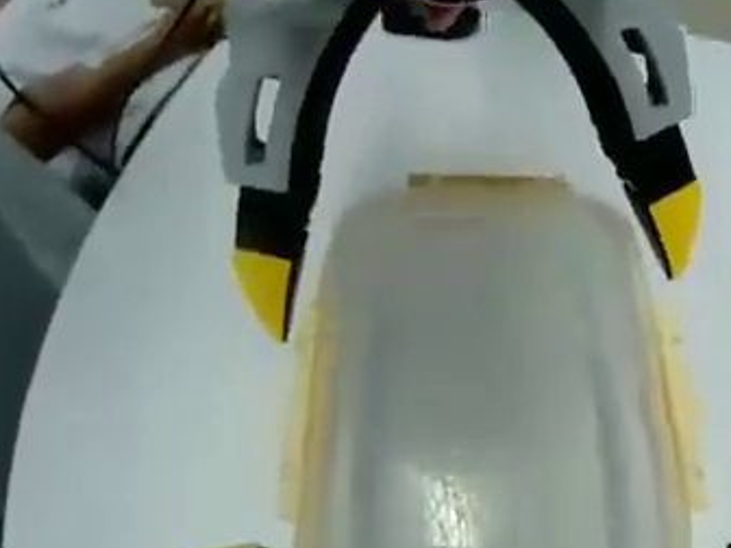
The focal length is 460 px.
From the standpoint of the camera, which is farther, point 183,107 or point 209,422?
point 183,107

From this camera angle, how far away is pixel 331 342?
0.217m

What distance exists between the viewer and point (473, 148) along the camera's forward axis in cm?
28.7

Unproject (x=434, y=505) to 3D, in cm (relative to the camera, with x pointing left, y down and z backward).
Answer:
(-2.2, 8.5, -15.4)

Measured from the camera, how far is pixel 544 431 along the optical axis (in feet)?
0.529

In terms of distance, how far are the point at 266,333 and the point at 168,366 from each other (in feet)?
0.201

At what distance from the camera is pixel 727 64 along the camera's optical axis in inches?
13.50

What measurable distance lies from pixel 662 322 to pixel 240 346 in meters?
0.215

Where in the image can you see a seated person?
(51,38)

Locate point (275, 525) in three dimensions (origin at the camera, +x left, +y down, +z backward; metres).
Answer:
(0.045, 0.104, -0.174)

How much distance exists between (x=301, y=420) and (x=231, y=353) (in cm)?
5.7

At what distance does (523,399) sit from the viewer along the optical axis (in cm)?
17.0

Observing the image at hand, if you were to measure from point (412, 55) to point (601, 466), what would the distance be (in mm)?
360

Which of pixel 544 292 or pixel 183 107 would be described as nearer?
pixel 544 292

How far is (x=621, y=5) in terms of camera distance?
0.090 meters

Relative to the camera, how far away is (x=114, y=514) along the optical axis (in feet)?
0.623

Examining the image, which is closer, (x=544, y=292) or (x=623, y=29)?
(x=623, y=29)

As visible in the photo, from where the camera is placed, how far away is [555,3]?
0.096m

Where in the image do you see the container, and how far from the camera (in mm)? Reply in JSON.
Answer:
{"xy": [486, 472], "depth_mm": 157}
